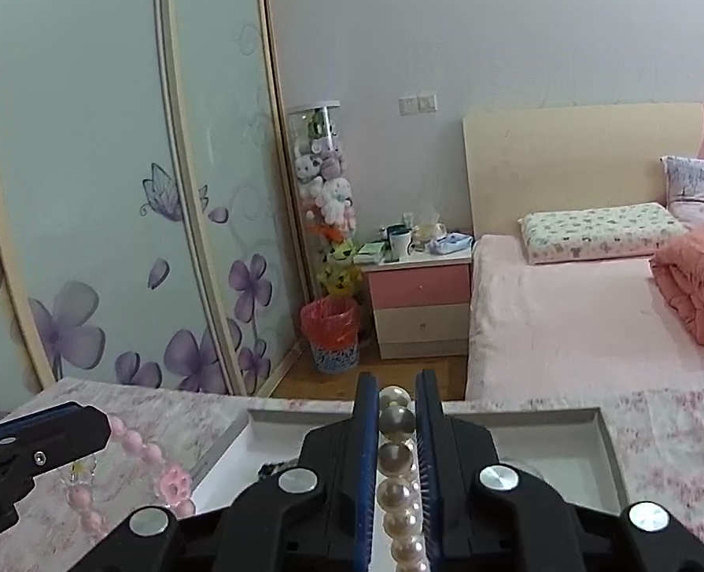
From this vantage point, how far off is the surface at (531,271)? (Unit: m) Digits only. 1.67
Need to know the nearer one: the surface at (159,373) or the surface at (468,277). surface at (159,373)
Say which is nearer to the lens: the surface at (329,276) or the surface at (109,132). surface at (109,132)
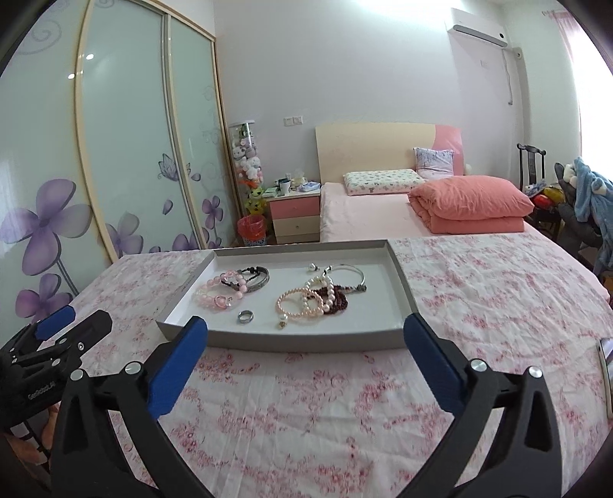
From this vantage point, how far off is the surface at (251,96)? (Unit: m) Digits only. 1.92
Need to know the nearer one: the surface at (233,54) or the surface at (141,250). surface at (141,250)
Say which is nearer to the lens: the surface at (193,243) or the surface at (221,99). surface at (193,243)
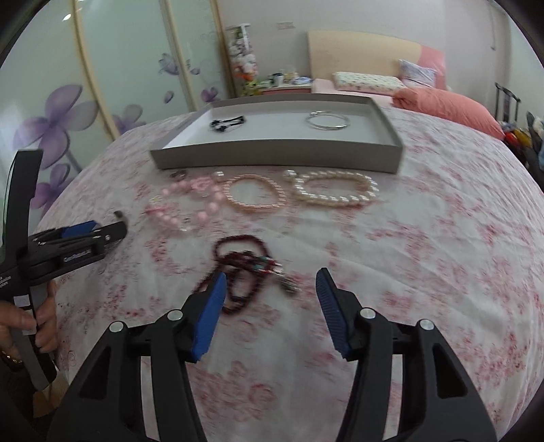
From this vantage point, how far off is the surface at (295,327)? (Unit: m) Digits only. 0.12
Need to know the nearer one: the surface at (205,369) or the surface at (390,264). surface at (205,369)
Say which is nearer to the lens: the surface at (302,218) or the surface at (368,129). surface at (302,218)
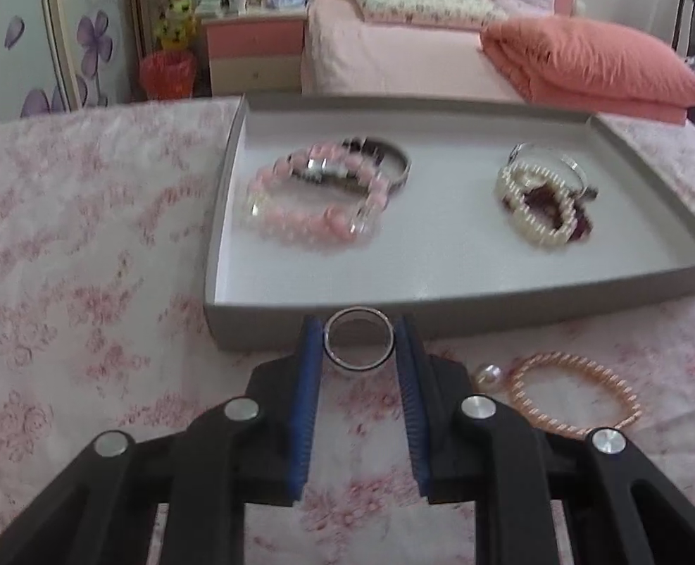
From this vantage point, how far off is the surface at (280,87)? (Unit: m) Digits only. 1.83
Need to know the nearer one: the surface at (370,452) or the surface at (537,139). surface at (370,452)
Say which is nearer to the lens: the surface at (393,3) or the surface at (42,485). surface at (42,485)
